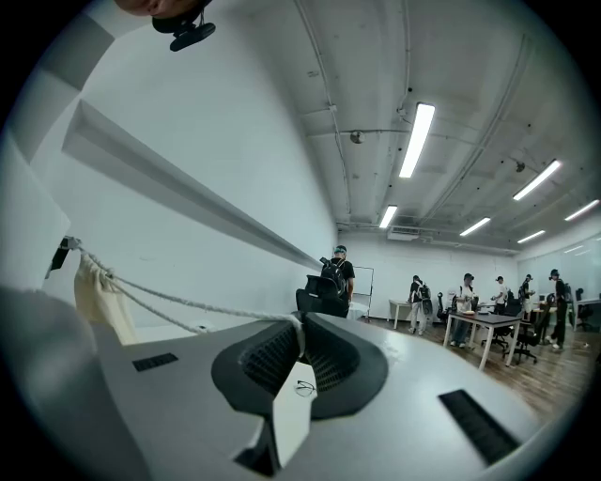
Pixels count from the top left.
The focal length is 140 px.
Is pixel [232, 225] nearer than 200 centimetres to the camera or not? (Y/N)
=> Y
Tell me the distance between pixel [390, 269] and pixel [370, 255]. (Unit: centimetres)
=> 87.5 centimetres
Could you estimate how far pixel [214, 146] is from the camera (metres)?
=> 0.617 metres
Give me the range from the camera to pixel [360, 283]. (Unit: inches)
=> 181.3 inches
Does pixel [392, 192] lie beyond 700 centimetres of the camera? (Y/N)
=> N
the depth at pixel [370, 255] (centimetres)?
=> 486.8 centimetres
